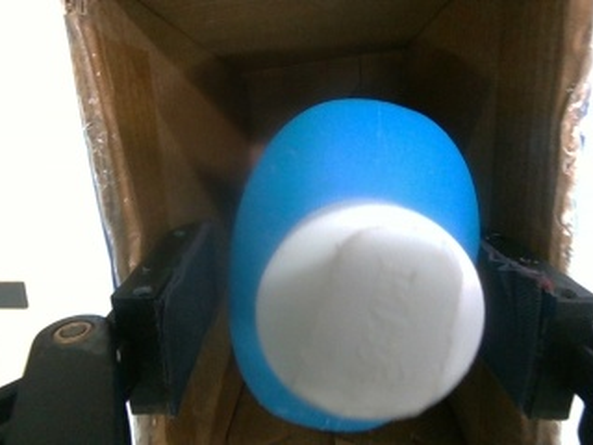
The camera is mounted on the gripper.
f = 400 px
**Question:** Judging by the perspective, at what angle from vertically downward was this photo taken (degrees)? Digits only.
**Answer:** 13

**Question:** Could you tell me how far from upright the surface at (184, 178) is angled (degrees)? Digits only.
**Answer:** 3

